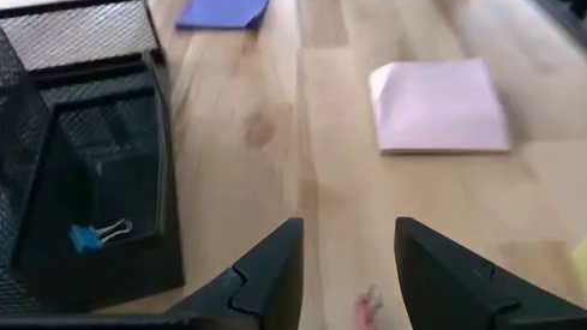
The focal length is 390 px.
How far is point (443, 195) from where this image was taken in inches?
7.93

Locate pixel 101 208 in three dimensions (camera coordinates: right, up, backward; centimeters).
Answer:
(-9.9, -2.2, -20.7)

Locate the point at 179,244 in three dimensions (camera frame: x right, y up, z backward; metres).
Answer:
(-0.053, -0.037, -0.185)

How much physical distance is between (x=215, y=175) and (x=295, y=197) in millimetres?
49

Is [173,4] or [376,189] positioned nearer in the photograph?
[376,189]

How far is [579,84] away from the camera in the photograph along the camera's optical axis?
26.1 cm

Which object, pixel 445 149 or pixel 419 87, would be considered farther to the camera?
pixel 419 87

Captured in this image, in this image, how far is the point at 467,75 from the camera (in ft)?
0.82

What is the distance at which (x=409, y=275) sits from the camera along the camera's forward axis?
92 mm

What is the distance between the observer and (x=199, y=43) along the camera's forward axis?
0.33m

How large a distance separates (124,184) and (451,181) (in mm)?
178

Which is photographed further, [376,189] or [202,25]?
[202,25]

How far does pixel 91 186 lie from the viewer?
21.6 cm

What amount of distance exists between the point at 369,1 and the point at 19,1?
1.164 feet

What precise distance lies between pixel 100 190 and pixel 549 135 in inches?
10.34

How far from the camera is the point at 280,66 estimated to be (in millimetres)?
300

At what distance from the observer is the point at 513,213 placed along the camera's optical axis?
0.623ft

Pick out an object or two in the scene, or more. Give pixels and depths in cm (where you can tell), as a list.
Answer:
- tiny pink clip (364,313): 16.0 cm
- blue clip (95,237)
